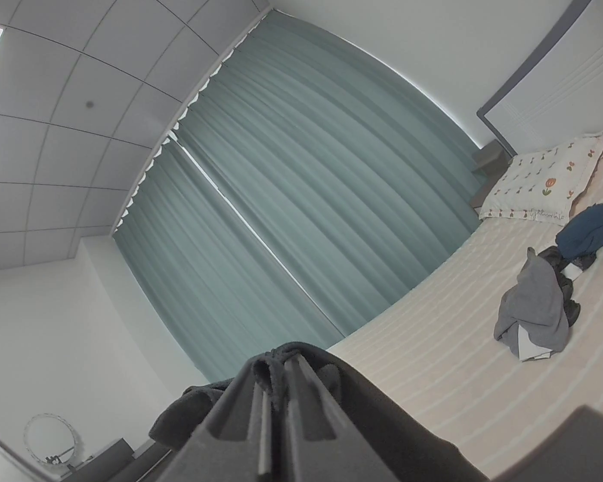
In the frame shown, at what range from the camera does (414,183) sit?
1491 mm

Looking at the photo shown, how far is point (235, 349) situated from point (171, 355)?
2.665ft

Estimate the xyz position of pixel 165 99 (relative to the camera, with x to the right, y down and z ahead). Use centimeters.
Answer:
(-126.0, -137.3, 166.2)

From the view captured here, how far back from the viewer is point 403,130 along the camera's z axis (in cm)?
147.3

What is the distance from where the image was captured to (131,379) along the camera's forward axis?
165.9cm

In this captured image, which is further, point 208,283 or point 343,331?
point 208,283

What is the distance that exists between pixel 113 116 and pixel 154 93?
1.410 feet

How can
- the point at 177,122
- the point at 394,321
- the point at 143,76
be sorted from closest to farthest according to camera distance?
the point at 394,321 < the point at 143,76 < the point at 177,122

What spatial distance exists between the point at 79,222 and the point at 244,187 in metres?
2.048

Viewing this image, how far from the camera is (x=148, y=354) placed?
183.2 centimetres

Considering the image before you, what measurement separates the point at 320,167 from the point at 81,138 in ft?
6.792

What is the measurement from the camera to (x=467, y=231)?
141.7cm

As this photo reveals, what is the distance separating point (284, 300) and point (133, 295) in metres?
1.852

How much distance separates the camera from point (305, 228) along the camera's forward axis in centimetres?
170.9

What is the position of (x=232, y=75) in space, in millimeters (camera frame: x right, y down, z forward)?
(-614, -1587, 1748)

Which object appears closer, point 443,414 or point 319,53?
point 443,414

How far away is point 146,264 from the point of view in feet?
7.263

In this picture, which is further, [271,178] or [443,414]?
[271,178]

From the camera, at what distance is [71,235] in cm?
178.0

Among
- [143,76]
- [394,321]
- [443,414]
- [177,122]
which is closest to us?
[443,414]

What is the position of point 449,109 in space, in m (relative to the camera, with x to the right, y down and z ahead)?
(1.073, -0.910, 1.299)

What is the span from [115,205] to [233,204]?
1.668m

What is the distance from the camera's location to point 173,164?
6.528 ft
